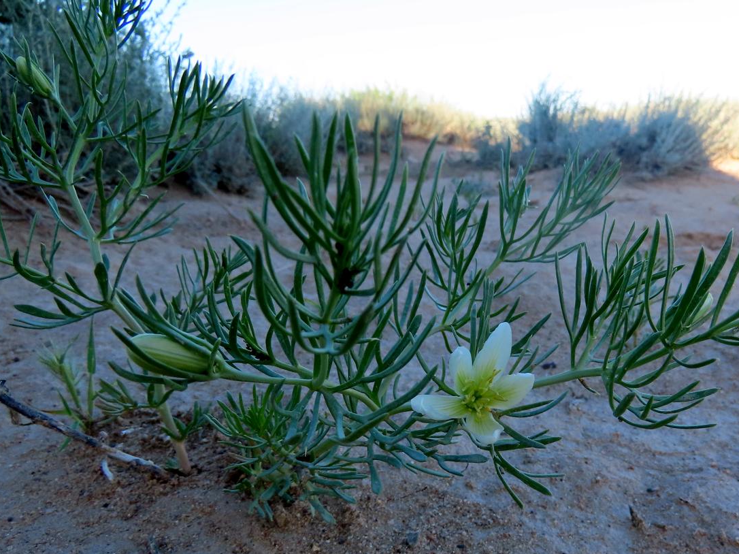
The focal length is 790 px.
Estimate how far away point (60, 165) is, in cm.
25.6
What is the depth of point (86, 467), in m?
0.296
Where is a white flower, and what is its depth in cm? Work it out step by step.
Position in the image: (479, 388)
Opposite edges: (444, 420), (512, 339)
Apparent size = √((512 - 444)² + (420 - 339)²) = 106 px
True size ≈ 2.7 cm
Depth = focal length × true size / apparent size = 790 × 2.7 / 106 = 20.1 cm
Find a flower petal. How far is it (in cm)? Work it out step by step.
Position in the image: (493, 353)
Opposite edges: (479, 381), (509, 324)
Apparent size = √((509 - 479)² + (381 - 324)²) = 64 px
True size ≈ 1.7 cm
Depth = focal length × true size / apparent size = 790 × 1.7 / 64 = 21.0 cm
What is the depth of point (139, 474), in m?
0.291
